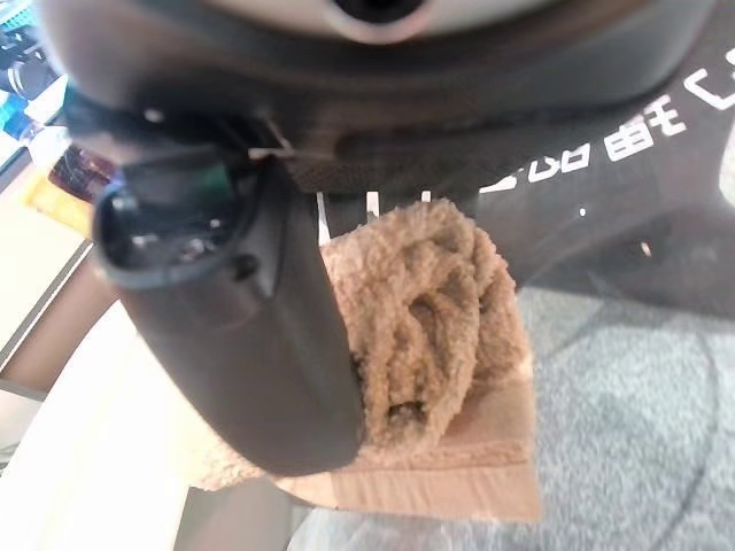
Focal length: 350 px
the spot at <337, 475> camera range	88 mm
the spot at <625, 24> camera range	38 mm
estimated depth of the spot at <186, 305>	47 mm
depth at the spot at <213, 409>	63 mm
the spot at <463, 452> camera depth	90 mm
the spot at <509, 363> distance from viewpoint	92 mm
